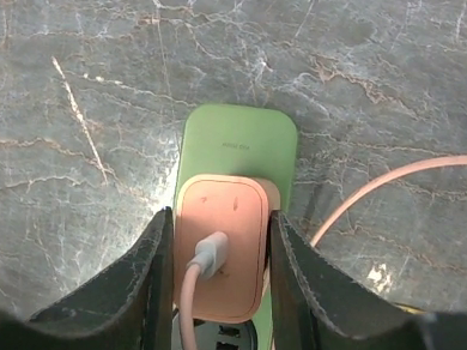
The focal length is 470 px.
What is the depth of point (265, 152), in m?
0.180
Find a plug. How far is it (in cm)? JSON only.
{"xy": [229, 205], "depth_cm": 13.8}
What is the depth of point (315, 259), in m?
0.105
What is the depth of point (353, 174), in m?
0.204
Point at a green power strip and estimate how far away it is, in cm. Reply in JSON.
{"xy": [235, 140], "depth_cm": 18.2}
